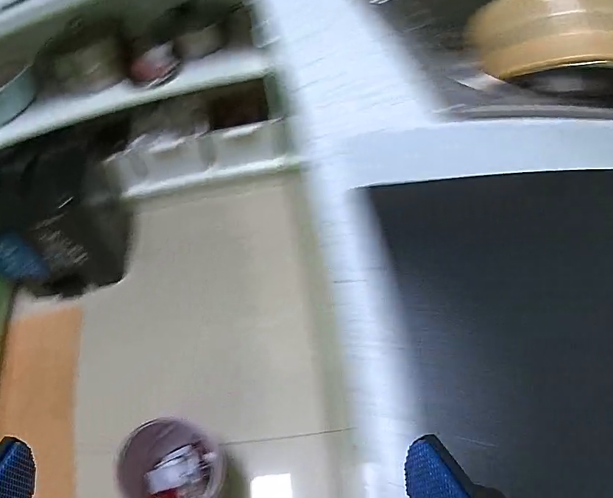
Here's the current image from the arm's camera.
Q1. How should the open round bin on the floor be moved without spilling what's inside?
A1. Grip it by the rim and keep it upright while lifting it slowly.

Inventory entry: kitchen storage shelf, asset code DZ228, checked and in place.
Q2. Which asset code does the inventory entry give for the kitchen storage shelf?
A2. DZ228

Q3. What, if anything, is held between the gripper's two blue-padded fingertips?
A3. Nothing, it's empty.

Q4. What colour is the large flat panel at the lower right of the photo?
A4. The large flat panel is black.

Q5. How far away from the viewer does the tiled floor at 202,290 sit?
A5. About 47.3 inches from the camera.

Q6. distance the small bin at 172,471 and the spot at 214,321
A6. 16.3 inches or so.

Q7. Give me the range from the camera to the spot at 214,321.
A7. Roughly 45.0 inches.

Q8. I want to know how far the small bin at 172,471 is from the camera.
A8. 33.8 inches from the camera.

